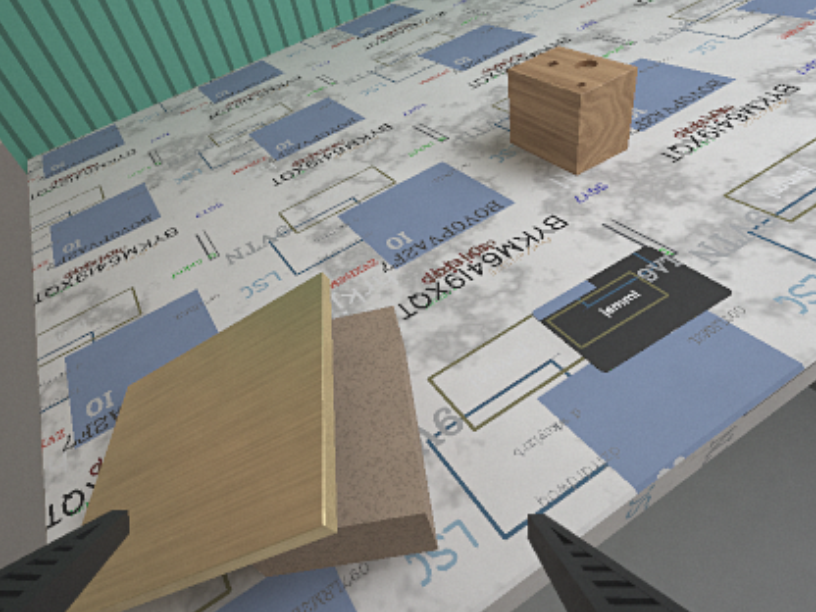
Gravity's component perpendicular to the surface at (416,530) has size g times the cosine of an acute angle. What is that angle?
Around 90°.
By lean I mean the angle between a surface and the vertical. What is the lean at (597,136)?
Around 0°.
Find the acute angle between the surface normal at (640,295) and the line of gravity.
Around 0°.
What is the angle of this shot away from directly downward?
Around 46°.
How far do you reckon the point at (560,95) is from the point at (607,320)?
Around 167 mm.
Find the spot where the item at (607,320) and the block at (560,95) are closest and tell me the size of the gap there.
Around 89 mm.
